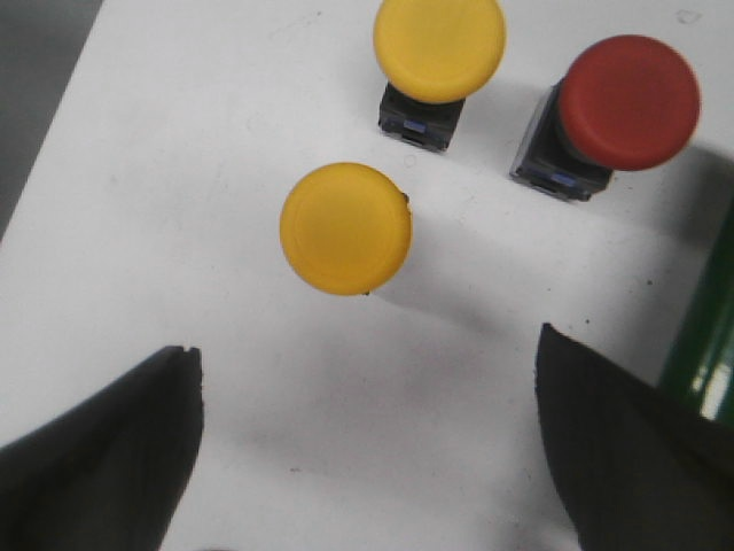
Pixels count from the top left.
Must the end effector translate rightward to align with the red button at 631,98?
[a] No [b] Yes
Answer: [b]
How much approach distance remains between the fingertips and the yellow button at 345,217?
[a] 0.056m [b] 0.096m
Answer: [a]
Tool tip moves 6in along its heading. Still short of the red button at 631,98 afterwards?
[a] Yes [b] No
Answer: [b]
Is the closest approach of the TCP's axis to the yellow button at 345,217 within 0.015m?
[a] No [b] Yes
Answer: [a]
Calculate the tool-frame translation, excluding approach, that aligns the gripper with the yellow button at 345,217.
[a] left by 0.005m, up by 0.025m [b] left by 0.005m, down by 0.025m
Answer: [a]
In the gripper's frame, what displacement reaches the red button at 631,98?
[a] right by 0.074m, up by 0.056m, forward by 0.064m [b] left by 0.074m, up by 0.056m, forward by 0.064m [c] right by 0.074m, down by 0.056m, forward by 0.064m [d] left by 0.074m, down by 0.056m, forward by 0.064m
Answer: [a]
